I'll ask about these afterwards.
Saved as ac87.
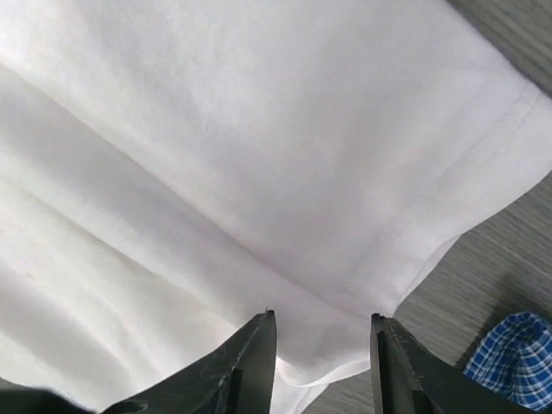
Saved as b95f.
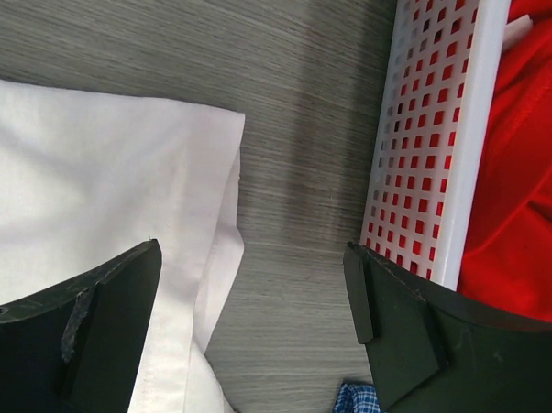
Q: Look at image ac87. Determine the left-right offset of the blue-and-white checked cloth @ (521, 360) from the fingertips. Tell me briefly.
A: 3.0in to the right, roughly.
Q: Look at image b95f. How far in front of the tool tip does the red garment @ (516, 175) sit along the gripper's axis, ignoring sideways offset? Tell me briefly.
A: The red garment @ (516, 175) is 1.1in ahead.
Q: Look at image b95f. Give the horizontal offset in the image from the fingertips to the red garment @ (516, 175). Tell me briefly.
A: It comes to 4.5in to the right.
